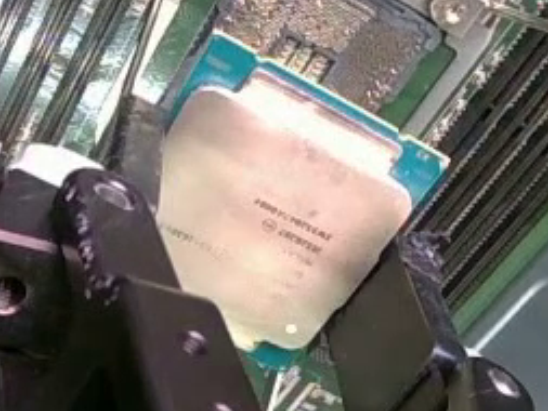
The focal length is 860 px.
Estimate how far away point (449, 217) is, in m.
0.237
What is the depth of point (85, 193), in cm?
10.7
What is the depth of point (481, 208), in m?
0.234
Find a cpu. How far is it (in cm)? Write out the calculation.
Location: (284, 187)
Edge pixels: (163, 151), (371, 266)
Apparent size = sqrt((371 - 163)^2 + (266 - 151)^2) = 238 px
Physical size ≈ 4.1 cm
Distance = focal length * physical size / apparent size = 860 * 4.1 / 238 = 14.8 cm
